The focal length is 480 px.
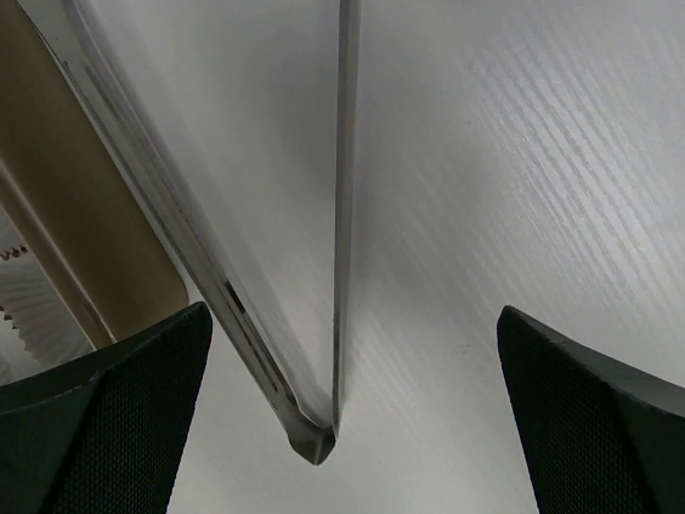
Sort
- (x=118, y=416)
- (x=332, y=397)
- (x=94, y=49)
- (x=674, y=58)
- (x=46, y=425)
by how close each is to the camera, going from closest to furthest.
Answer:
(x=46, y=425)
(x=118, y=416)
(x=674, y=58)
(x=94, y=49)
(x=332, y=397)

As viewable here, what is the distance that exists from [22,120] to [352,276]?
0.131m

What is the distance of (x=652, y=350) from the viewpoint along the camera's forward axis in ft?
0.618

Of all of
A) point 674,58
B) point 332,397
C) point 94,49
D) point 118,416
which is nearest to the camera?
point 118,416

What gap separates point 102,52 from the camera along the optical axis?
190 mm

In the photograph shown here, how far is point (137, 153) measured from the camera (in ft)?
0.660

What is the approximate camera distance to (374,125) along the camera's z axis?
180mm

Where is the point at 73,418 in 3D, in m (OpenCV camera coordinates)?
(-0.045, 0.027, 0.080)

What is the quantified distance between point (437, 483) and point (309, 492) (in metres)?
0.067

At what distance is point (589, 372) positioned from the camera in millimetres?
91

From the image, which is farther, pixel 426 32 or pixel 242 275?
pixel 242 275

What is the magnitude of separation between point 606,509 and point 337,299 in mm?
136

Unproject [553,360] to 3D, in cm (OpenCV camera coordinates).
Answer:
(4.8, 2.4, 10.6)

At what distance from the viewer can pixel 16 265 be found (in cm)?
19.2

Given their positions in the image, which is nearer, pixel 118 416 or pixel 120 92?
pixel 118 416

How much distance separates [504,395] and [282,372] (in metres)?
0.102

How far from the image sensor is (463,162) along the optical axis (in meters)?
0.179

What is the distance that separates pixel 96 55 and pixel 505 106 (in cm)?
16.0

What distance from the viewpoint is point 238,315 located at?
21.8 cm

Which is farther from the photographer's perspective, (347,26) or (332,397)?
(332,397)

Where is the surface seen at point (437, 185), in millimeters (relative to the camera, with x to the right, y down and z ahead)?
(37, -28, 183)

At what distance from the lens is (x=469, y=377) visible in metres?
0.208

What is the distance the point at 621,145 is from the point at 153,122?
0.180 meters
